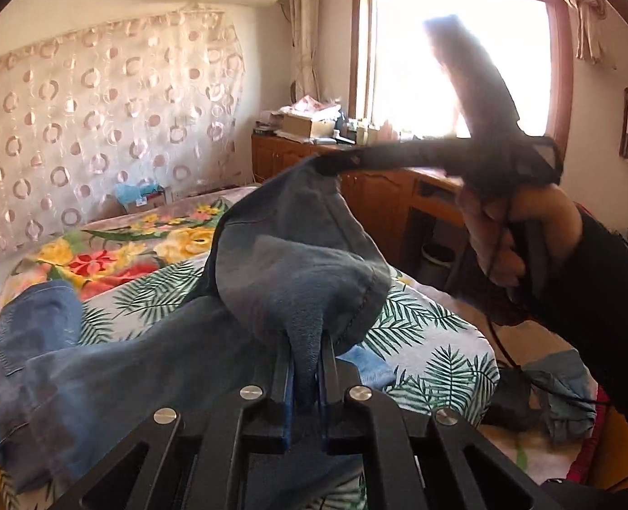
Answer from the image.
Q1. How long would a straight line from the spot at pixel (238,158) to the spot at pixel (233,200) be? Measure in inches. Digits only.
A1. 32.8

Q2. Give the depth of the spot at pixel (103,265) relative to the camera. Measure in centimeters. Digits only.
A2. 85.5

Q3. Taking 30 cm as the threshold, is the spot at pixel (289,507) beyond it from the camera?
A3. No.

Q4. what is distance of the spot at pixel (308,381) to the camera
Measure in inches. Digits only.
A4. 3.6

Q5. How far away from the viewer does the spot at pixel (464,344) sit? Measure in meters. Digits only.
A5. 0.333

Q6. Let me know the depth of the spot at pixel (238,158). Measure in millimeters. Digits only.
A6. 2096

